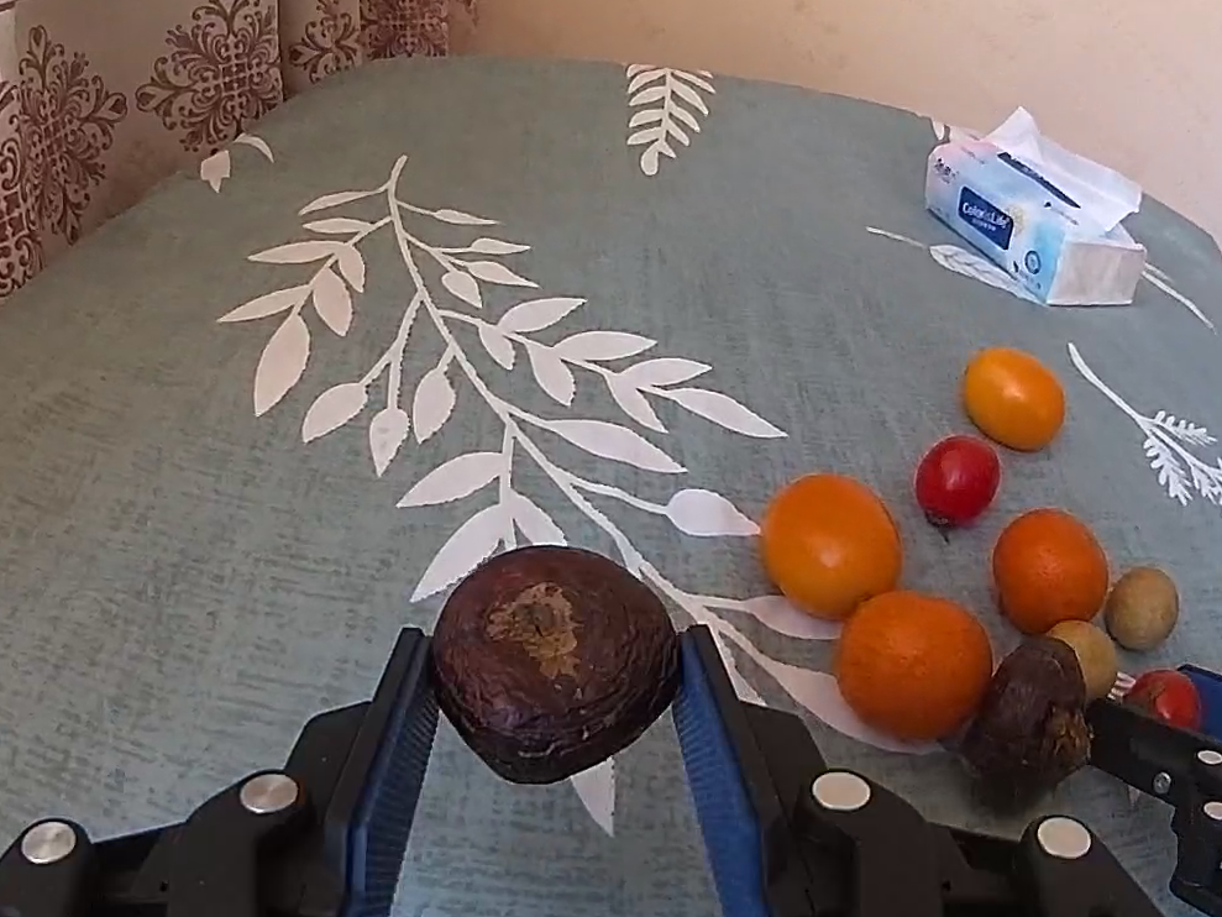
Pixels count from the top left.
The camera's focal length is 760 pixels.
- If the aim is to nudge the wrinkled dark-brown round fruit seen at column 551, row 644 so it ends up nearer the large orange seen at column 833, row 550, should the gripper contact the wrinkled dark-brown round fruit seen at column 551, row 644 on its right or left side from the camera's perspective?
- Left
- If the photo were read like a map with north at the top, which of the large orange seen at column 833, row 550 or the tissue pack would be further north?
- The tissue pack
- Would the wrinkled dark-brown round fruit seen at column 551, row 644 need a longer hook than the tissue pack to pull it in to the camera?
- No
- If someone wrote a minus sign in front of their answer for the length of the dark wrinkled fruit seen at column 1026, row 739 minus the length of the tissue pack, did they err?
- No
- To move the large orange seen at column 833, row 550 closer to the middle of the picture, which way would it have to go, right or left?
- Left
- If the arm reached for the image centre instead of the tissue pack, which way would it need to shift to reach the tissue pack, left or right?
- Right
